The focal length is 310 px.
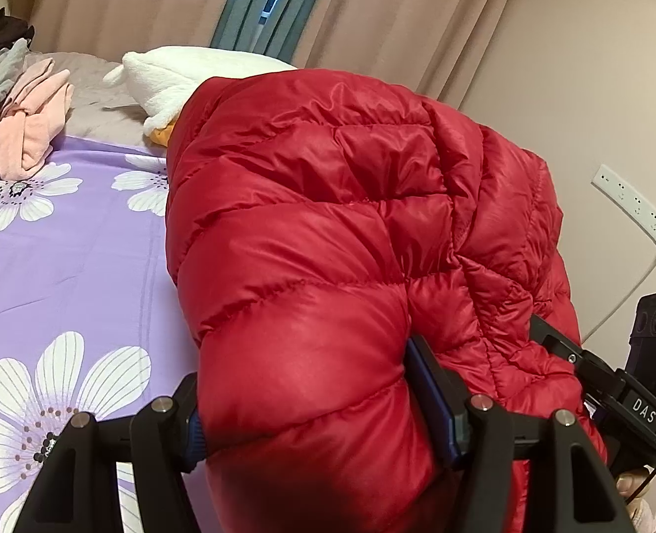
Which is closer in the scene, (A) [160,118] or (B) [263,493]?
(B) [263,493]

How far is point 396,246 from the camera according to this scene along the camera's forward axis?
0.117 m

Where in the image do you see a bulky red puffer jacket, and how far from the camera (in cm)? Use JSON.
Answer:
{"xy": [324, 249], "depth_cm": 9.7}

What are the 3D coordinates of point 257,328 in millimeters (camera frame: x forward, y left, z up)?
(82, 19, -17)

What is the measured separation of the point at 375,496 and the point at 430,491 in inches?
0.74

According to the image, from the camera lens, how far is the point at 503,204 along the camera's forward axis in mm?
130

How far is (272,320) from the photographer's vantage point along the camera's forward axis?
83 millimetres

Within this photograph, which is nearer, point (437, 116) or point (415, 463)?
point (415, 463)

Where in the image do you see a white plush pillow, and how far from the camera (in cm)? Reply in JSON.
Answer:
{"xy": [175, 80], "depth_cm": 31.7}

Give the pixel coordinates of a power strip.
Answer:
[636,203]

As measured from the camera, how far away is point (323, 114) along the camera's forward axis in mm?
114

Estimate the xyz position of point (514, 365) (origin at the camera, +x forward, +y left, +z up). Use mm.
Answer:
(138, -101, -53)

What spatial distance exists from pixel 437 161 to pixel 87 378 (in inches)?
9.13

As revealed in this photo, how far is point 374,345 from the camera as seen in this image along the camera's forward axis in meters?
0.091

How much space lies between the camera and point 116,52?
0.631m

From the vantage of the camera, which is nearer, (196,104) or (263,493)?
(263,493)

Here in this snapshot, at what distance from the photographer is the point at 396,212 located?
11.7 cm

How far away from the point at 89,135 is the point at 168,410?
43.6cm

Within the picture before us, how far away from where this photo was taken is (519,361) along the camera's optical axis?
138 millimetres

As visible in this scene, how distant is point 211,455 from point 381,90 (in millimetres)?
159

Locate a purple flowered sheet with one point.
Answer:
[51, 258]
